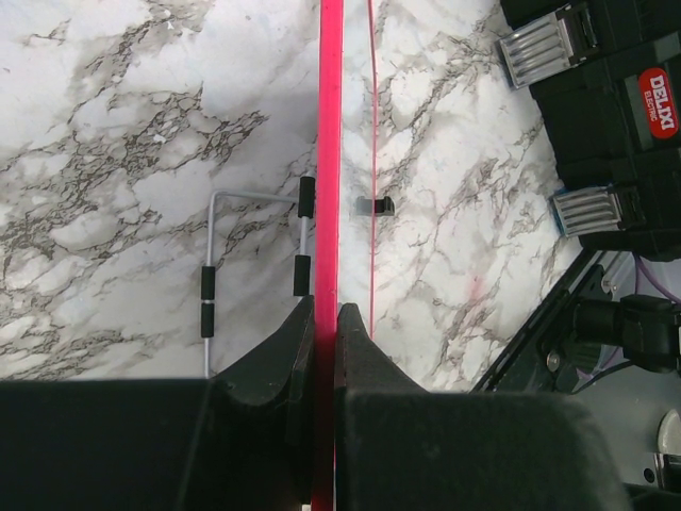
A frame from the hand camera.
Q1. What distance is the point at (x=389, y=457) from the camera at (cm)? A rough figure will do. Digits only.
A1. 3

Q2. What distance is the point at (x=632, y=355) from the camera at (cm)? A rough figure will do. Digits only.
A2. 53

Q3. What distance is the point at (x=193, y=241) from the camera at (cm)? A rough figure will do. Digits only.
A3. 32

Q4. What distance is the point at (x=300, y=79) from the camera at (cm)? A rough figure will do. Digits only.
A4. 37

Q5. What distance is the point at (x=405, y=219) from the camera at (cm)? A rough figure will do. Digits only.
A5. 44

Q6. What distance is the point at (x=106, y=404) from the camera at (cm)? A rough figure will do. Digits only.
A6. 3

